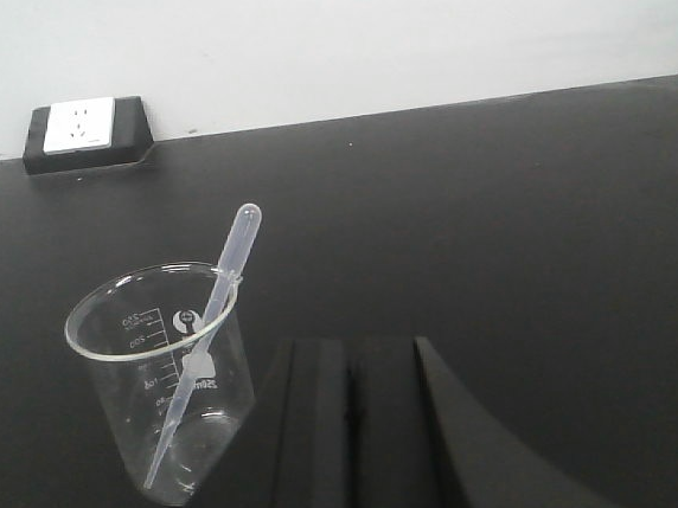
Question: How wide is the socket at (x=81, y=126), for grasping purposes? Tell me briefly.
Answer: Something like 87 millimeters.

